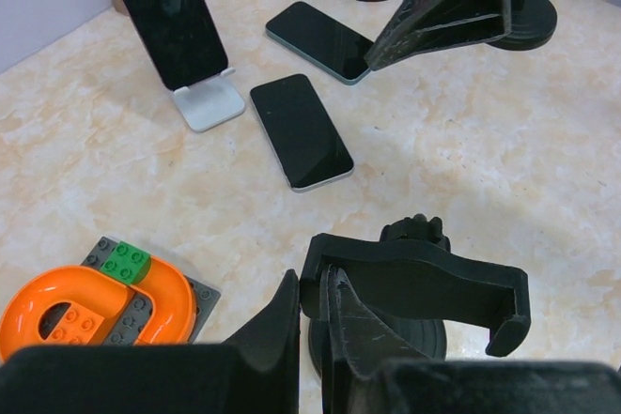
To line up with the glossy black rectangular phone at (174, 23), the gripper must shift left.
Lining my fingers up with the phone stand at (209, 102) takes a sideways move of 12.1 cm to the left.
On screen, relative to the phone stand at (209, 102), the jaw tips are lower.
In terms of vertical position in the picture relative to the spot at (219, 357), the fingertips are further up.
